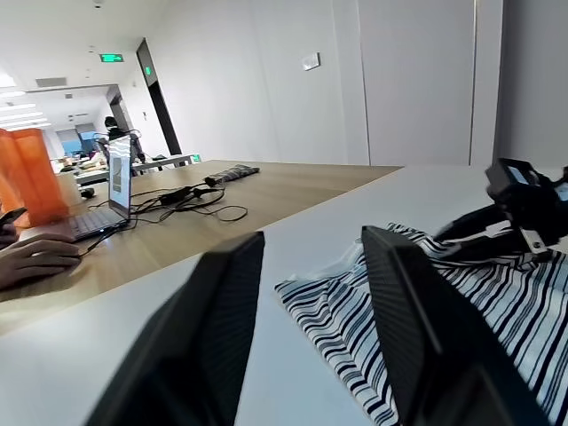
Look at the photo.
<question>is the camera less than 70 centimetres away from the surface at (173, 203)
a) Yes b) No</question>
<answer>b) No</answer>
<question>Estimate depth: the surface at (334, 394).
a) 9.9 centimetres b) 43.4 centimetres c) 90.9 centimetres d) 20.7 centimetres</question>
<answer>d) 20.7 centimetres</answer>
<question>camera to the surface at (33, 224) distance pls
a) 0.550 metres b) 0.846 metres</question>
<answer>b) 0.846 metres</answer>
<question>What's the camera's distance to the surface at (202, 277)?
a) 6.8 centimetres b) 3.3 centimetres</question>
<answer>a) 6.8 centimetres</answer>
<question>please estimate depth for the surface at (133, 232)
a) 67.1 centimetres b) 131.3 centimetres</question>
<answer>a) 67.1 centimetres</answer>
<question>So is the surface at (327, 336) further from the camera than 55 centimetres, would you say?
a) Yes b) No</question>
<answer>b) No</answer>
